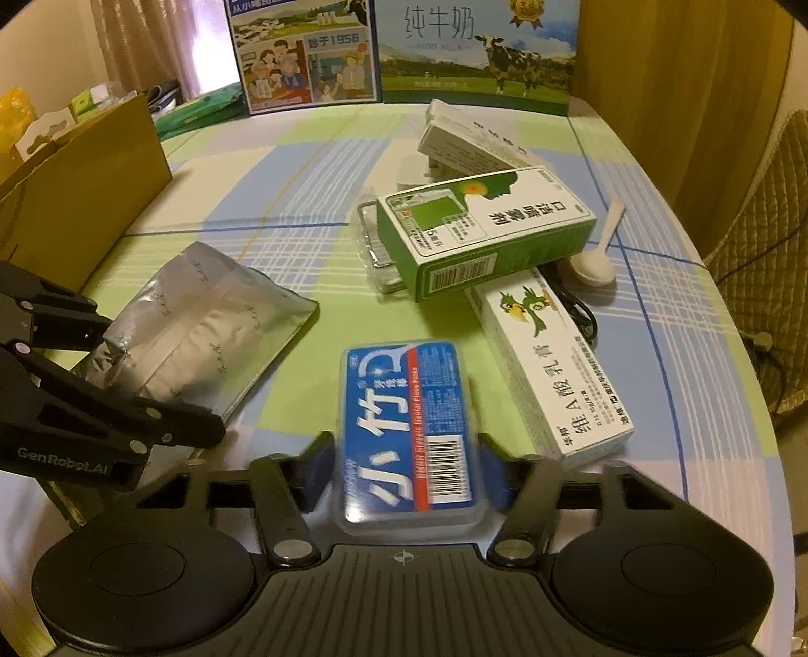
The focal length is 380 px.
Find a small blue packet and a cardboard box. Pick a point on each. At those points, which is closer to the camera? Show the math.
Small blue packet: at (408, 441), depth ~ 12.8 cm
Cardboard box: at (458, 233), depth ~ 17.8 cm
Compare the depths: 12.8 < 17.8
Closer to the camera: small blue packet
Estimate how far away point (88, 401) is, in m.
0.10
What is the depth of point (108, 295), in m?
0.26
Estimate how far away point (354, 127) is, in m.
0.42
